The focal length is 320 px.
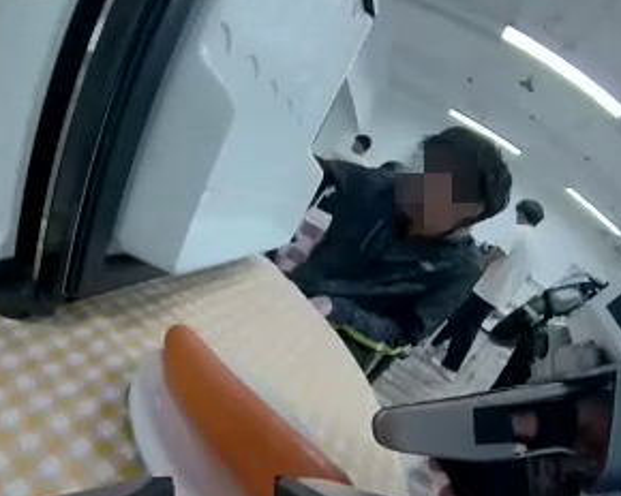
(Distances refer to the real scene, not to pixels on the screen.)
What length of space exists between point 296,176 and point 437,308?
0.58m

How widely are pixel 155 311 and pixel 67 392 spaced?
134 millimetres

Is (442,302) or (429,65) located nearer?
(442,302)

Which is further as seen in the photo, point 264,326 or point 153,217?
point 264,326

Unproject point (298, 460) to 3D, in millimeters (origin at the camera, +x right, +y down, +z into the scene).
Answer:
(-1, 113, 151)

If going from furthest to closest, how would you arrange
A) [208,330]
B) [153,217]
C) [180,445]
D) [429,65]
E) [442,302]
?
[429,65], [442,302], [208,330], [153,217], [180,445]

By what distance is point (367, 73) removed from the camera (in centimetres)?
419.9

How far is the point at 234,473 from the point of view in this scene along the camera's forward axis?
15.5 cm

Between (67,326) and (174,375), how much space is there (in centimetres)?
9.9

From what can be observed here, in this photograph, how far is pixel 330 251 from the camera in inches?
39.20

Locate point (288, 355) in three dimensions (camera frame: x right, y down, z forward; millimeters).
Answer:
(-21, 114, 332)

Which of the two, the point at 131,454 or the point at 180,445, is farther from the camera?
the point at 180,445

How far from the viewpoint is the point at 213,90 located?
0.18 m

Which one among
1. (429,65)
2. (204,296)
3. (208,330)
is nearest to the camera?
(208,330)

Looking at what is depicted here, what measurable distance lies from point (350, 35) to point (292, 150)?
0.619ft

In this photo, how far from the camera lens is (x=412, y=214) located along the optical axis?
823 mm

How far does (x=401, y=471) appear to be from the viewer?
0.25 m

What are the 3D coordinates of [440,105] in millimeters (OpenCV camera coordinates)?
(2116, -2302, 5262)

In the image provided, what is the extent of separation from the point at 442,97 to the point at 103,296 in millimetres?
5940

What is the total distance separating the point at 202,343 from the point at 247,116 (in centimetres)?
21.4

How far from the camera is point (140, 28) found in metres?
0.15

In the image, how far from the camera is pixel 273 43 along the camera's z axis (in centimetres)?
28.7

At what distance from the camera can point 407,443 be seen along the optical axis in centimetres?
15.6
